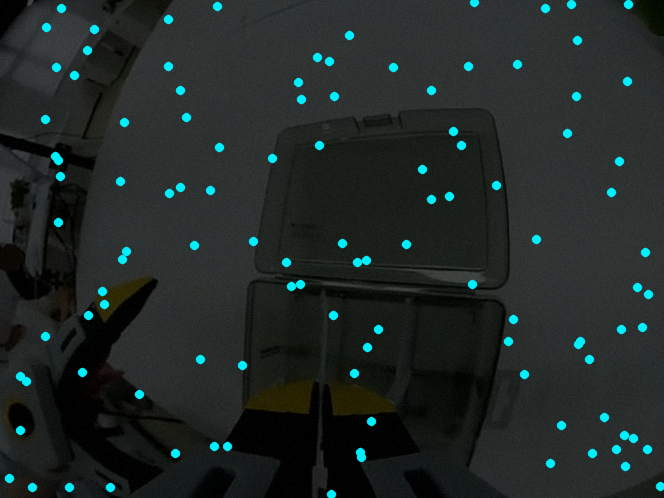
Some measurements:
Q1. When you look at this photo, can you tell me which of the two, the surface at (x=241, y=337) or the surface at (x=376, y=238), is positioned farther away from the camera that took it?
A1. surface at (x=241, y=337)

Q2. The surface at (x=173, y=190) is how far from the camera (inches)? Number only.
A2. 12.8

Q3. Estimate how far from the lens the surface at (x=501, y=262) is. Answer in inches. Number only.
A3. 5.5

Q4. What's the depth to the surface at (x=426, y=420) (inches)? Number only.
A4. 6.8

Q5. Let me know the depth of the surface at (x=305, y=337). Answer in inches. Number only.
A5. 8.7

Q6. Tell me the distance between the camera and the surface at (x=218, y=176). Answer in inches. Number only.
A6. 11.4

